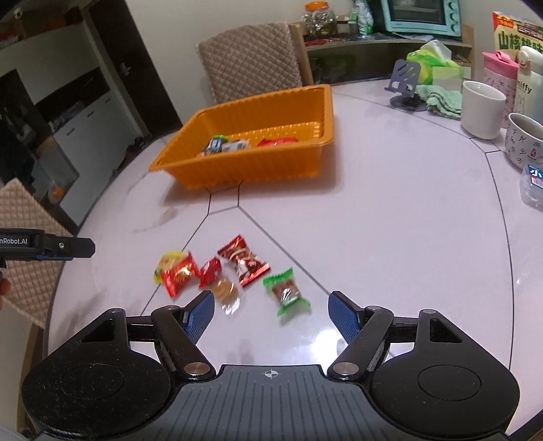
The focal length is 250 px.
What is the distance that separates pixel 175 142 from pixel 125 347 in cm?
40.7

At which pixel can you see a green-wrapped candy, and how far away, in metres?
(287, 293), 0.218 metres

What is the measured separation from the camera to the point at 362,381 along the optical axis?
2.15 inches

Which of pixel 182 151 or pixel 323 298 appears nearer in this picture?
pixel 323 298

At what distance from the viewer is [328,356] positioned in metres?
0.189

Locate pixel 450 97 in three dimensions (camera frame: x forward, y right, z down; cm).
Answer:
(35.3, 35.3, -27.0)

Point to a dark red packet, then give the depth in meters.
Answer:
[243, 260], 0.257 meters

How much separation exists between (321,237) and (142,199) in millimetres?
346

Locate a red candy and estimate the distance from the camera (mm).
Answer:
[180,273], 262 mm

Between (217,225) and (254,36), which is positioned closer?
(217,225)

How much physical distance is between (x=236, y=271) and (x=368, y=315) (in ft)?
0.639

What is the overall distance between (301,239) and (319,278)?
5.3 cm

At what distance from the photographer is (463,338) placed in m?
0.061

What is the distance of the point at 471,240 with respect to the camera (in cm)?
21.0

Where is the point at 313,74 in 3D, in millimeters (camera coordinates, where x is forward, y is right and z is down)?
(1105, 211, -824)

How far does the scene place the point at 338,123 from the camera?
0.419 metres

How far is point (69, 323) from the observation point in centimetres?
28.2

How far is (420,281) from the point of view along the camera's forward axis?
0.205m

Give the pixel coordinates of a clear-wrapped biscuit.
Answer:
(226,292)

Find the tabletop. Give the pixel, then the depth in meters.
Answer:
[390,221], 0.258 meters

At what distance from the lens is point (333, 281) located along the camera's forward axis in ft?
0.764
